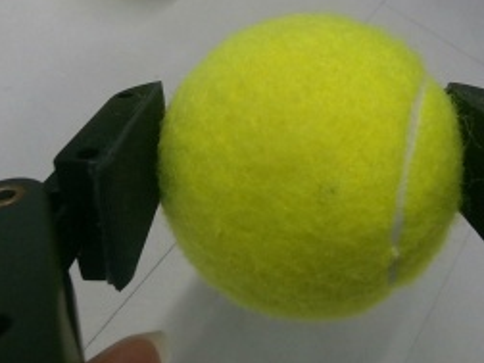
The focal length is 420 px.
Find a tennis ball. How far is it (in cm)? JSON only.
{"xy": [312, 150], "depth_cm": 6.0}
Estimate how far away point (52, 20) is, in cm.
19.6
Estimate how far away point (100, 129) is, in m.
0.08
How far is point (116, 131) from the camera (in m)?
0.08
